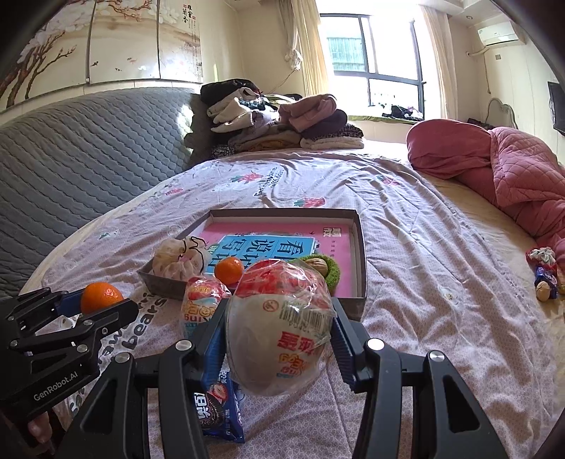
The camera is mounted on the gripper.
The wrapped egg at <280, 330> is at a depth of 7.9 cm.
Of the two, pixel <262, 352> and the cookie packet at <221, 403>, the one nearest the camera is pixel <262, 352>.
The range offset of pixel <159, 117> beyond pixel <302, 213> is 48.5 cm.
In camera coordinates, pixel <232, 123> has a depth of 118.9 cm.
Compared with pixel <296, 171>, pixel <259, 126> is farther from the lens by 53.2 cm.
